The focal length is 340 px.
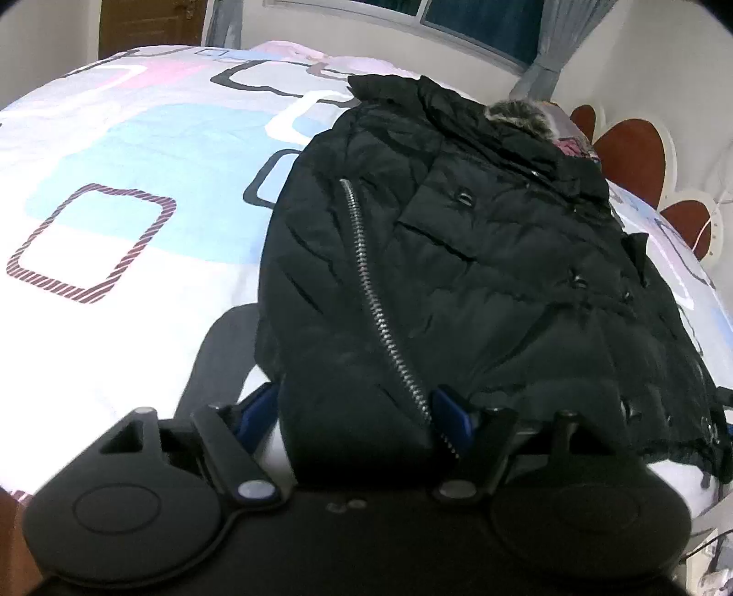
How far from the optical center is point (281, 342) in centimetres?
14.6

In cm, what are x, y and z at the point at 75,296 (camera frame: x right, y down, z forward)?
(-15.6, -0.9, 13.9)

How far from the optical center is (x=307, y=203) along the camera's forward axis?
0.194 metres

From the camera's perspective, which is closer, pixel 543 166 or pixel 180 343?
pixel 180 343

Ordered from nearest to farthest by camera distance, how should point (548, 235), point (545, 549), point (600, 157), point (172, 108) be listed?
point (545, 549) → point (548, 235) → point (172, 108) → point (600, 157)

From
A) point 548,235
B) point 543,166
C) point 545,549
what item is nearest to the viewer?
point 545,549

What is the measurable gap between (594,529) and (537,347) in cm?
14.4

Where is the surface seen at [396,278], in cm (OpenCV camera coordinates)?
(2.0, -1.9, 18.6)

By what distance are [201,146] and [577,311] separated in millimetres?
335

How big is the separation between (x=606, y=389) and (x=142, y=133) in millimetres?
436

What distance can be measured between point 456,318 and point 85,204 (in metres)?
0.266

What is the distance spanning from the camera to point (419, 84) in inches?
17.59

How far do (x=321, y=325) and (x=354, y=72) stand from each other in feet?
2.234

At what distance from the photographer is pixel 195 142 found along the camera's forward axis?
261mm

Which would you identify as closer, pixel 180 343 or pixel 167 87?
pixel 180 343

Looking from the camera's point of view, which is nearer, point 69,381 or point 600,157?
point 69,381

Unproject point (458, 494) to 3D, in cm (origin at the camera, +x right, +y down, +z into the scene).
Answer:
(1.9, 3.5, 5.8)

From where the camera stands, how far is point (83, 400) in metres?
0.112

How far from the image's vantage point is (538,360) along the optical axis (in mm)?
167

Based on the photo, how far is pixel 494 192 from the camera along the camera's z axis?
0.270 m

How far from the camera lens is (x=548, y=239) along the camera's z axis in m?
0.248

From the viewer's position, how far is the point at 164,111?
29.2 centimetres

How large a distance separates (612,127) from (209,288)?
6.879ft
